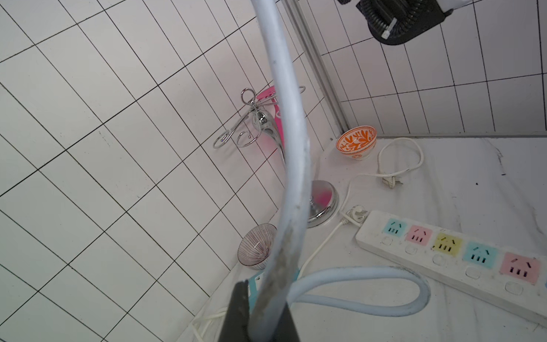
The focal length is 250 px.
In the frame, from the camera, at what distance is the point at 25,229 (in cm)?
40.8

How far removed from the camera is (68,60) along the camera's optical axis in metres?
0.42

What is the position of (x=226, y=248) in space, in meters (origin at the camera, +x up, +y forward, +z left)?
(-0.194, 0.676, 0.128)

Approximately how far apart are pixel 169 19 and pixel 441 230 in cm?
66.1

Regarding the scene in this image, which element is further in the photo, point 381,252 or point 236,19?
point 236,19

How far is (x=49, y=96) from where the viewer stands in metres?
0.41

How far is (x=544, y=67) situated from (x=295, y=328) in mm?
691

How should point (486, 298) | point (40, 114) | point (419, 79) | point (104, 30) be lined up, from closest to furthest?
point (486, 298), point (40, 114), point (104, 30), point (419, 79)

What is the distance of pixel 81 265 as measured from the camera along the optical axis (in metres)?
0.47

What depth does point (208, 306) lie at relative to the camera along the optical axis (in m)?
0.60

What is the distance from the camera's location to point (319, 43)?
2.478 feet

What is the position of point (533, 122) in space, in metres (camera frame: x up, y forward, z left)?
(0.100, 0.566, -0.551)

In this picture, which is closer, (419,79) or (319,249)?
(319,249)

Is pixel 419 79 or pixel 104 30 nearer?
pixel 104 30

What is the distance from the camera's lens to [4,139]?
1.237 feet

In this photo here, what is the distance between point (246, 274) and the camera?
24.23 inches

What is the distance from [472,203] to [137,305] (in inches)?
27.37

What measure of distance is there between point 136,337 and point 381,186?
0.64 m

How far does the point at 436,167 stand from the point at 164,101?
2.032 ft

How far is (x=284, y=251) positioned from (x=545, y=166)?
617 millimetres

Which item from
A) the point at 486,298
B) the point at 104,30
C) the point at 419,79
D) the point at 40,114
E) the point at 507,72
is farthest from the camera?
the point at 419,79

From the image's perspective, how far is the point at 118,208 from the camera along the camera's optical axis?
0.50m

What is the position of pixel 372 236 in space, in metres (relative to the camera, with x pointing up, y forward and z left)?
(-0.115, 0.499, -0.186)
